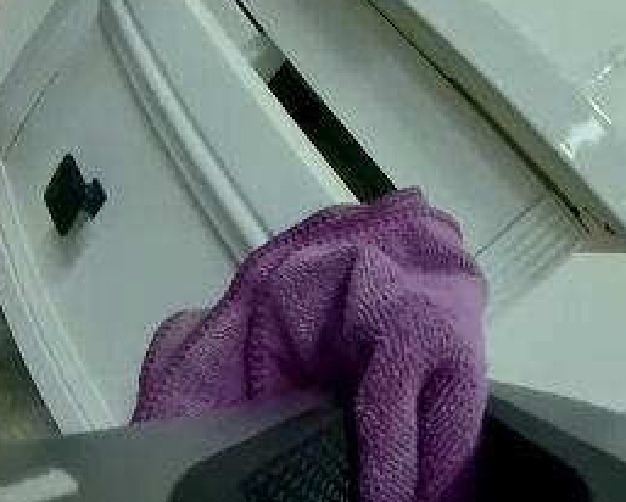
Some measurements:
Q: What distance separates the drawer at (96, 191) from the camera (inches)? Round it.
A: Close to 7 in.
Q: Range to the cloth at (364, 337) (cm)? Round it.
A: I'd estimate 10 cm.
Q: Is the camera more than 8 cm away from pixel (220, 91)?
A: yes
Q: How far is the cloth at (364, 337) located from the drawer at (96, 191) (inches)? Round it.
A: Best guess: 6 in.
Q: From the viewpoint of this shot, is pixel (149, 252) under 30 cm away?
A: yes
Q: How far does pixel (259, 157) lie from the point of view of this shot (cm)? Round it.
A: It's about 14 cm away.
